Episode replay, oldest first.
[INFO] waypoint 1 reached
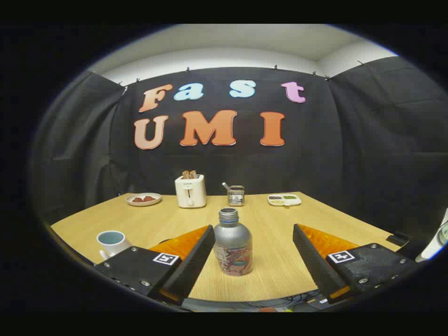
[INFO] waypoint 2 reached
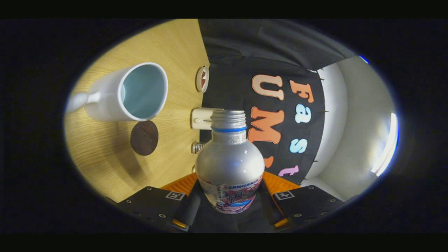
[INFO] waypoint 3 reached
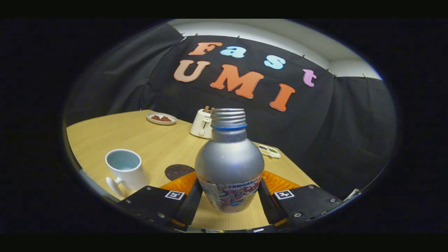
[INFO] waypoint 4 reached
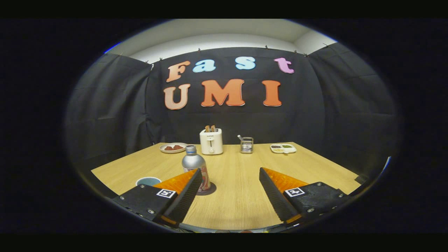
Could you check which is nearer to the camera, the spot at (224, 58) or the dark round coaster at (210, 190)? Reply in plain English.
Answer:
The dark round coaster at (210, 190) is nearer the lens.
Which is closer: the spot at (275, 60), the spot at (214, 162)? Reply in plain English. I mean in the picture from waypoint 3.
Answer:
The spot at (214, 162) sits closer.
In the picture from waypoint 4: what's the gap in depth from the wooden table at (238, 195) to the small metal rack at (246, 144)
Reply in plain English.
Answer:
Around 16.5in, I think.
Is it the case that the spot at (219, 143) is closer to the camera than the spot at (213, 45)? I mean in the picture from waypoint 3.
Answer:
yep
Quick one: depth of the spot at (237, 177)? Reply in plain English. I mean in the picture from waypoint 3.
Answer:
Looks like 3.4in.
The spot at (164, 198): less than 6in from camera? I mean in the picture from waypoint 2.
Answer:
yep
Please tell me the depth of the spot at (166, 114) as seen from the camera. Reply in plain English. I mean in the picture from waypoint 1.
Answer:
Estimated at 36.7in.
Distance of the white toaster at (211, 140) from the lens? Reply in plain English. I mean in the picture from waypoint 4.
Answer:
The white toaster at (211, 140) sits about 27.1in away.
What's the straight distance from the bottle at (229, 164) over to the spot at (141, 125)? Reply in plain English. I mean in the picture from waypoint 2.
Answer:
About 9.1in apart.
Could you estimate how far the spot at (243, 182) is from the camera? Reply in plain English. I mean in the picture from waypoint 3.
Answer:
Its depth is about 3.4in.
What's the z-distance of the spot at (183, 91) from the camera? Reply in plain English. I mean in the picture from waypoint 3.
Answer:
About 34.3in from the camera.
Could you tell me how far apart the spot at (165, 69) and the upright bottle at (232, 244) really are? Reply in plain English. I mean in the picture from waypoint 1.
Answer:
Approximately 55.7in.
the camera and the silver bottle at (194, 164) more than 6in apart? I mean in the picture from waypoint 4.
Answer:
yep
